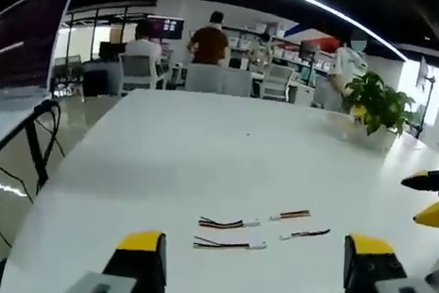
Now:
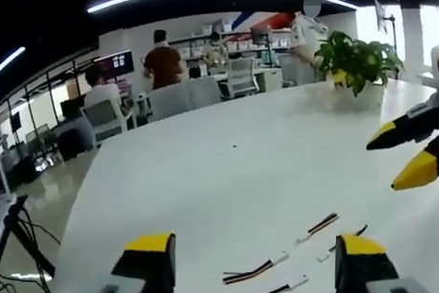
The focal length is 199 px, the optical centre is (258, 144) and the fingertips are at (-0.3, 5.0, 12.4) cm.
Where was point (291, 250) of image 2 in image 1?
[262, 222]
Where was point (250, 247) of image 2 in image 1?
[230, 207]
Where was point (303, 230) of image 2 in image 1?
[277, 212]
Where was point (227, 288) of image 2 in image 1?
[199, 228]
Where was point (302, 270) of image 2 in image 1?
[264, 238]
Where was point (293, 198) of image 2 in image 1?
[279, 187]
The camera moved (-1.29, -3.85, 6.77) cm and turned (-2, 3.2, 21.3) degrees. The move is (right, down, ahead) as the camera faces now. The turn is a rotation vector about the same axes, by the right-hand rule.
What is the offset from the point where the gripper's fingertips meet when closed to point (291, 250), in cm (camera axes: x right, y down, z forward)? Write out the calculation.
In image 1: (262, 222)
Lens distortion: too large to triangulate
Depth ≈ 24.3 cm
Right of the camera ≈ 4.5 cm
Down from the camera ≈ 14.5 cm
Offset = (right, down, depth) − fingertips = (4.5, 14.5, 24.3) − (-0.3, 5.0, 12.4) = (4.8, 9.5, 11.9) cm
Between the fingers? no
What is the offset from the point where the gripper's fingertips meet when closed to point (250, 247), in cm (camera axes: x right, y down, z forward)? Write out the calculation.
In image 1: (230, 207)
Lens distortion: too large to triangulate
Depth ≈ 25.7 cm
Right of the camera ≈ -1.1 cm
Down from the camera ≈ 14.6 cm
Offset = (right, down, depth) − fingertips = (-1.1, 14.6, 25.7) − (-0.3, 5.0, 12.4) = (-0.8, 9.6, 13.3) cm
Between the fingers? no
